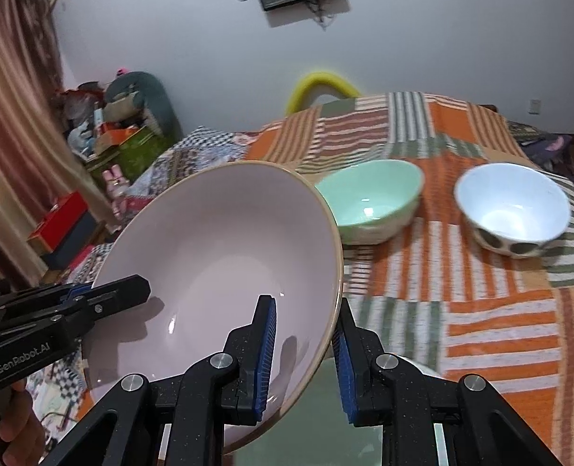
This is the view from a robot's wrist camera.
If you measured from the camera, would the green dish seen at column 334, row 465 or the spot at pixel column 200, row 123 be closer?
the green dish seen at column 334, row 465
Which has the lower depth value, the pink bowl seen at column 217, row 282 or the spot at pixel column 94, row 437?
the spot at pixel column 94, row 437
Looking at this photo, what's the depth of the patchwork bed seen at column 517, row 327?
around 19.6 cm
What's the distance from my viewpoint to the spot at pixel column 195, row 257?
around 18.8 cm
Please tell me whether the spot at pixel column 202, row 228 or the spot at pixel column 155, row 101 is farther from the camera.
the spot at pixel column 155, row 101
What is the depth value of the spot at pixel column 104, row 63?
around 146.4 cm
If I'm looking through this camera, how far away is the spot at pixel column 154, row 59?
around 143.3 cm
Estimate the distance that separates the spot at pixel column 200, row 123 and the green dish seen at column 334, row 465.
around 186.2 cm
